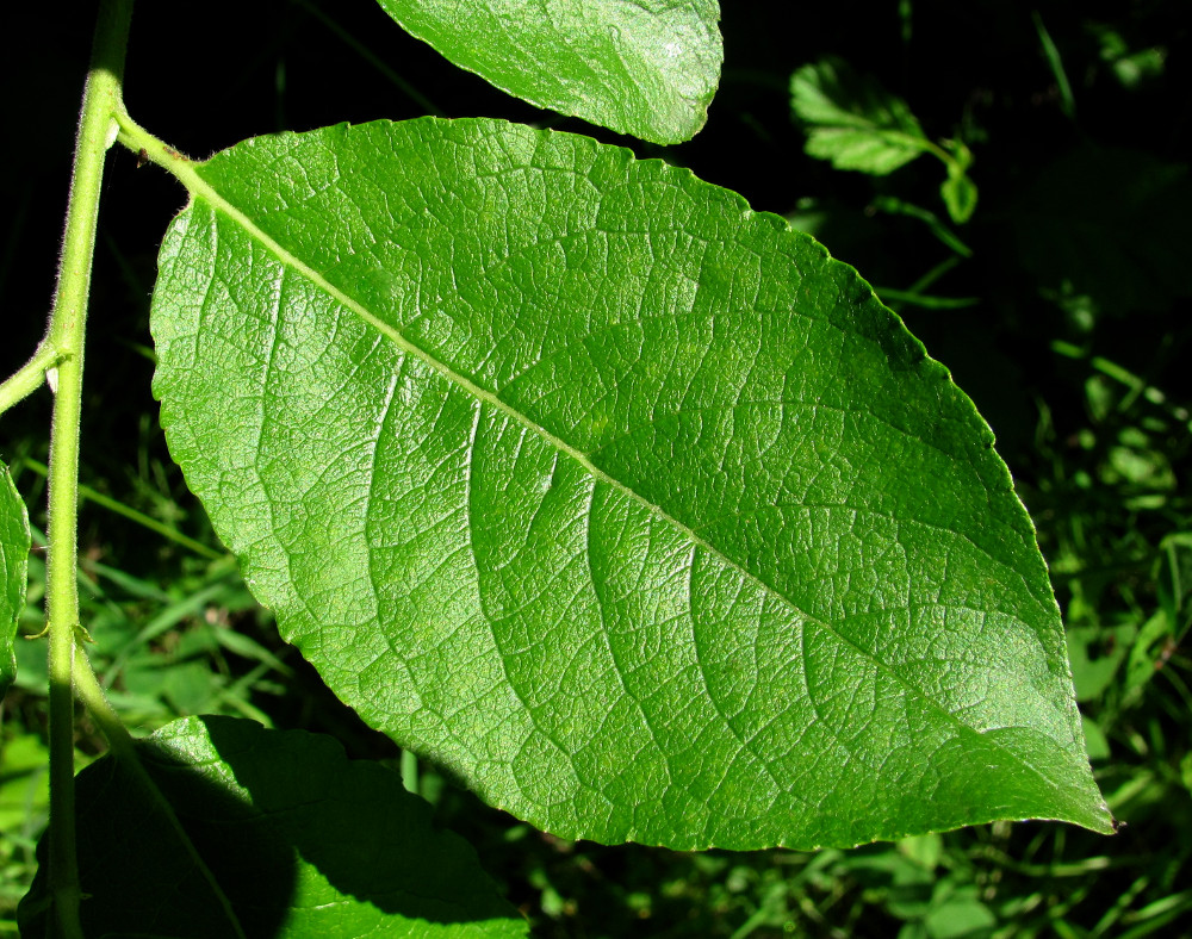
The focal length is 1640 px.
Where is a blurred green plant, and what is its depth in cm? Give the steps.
Position in the image: (874, 131)
Opposite edges: (790, 79), (976, 196)
Size in the image = √((976 - 790)² + (196 - 79)²) = 220 px
Real size ≈ 3.0 cm
Depth = focal length × real size / size in the image = 1640 × 3.0 / 220 = 22.4 cm
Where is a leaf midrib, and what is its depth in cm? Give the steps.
Position in the image: (553, 442)
Opposite edges: (172, 168), (1048, 782)
Size in the image = √((1048 - 172)² + (782 - 168)²) = 1070 px
Real size ≈ 10.0 cm
Depth = focal length × real size / size in the image = 1640 × 10.0 / 1070 = 15.3 cm
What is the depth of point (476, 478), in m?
0.152
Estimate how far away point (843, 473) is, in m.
0.146
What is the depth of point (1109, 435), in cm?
25.4
